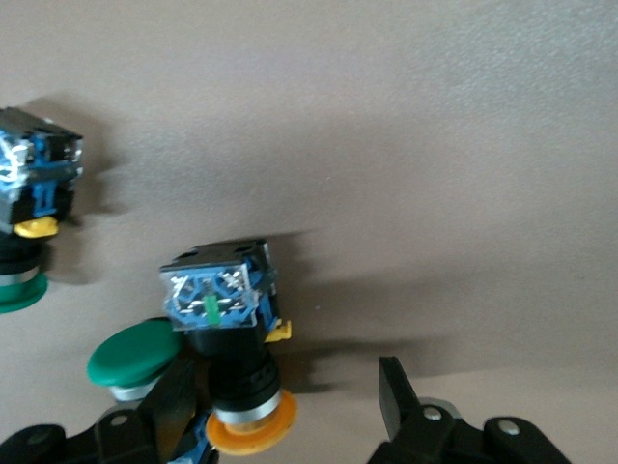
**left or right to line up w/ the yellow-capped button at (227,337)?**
left

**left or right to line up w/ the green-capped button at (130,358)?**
left

